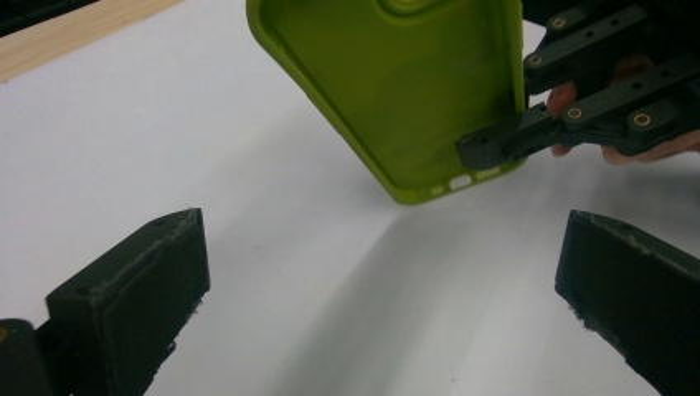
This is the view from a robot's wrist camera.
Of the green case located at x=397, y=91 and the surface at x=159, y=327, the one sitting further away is the green case located at x=397, y=91.
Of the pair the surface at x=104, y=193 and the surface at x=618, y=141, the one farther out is the surface at x=104, y=193.
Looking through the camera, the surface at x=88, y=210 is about 21.2 centimetres away.
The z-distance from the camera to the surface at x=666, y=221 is 25.7 centimetres.
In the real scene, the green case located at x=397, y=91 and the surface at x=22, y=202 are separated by 22.7 centimetres, point to point.
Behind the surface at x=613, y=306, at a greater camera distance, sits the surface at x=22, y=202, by 13.6 centimetres.
